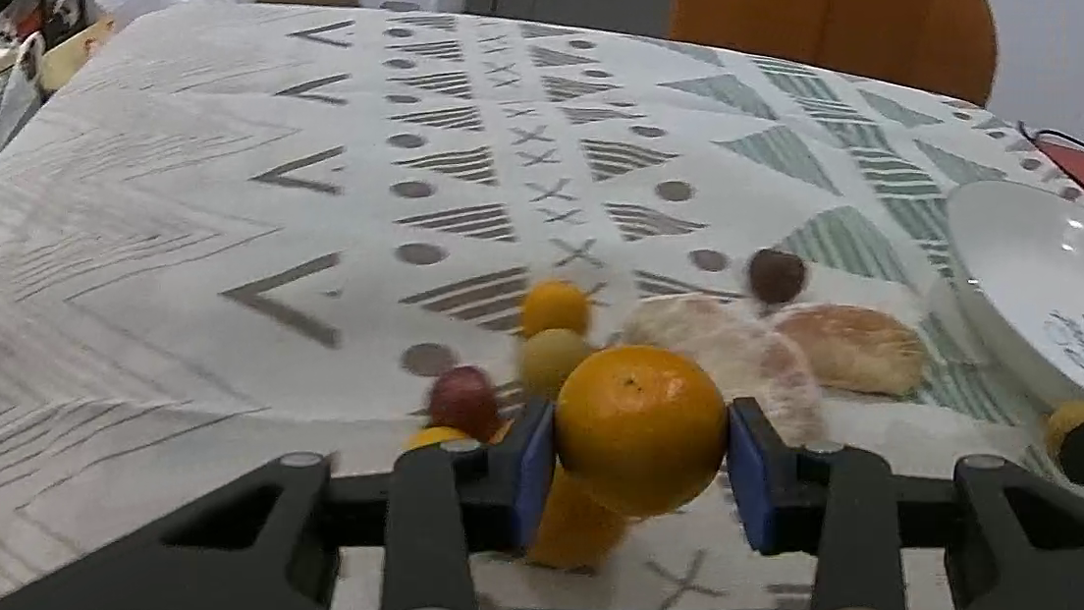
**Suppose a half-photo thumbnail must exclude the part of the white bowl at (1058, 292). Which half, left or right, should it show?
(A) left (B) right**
A

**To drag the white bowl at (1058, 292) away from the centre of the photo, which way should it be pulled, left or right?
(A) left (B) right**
B

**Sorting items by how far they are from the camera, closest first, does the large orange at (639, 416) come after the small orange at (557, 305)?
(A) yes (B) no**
B

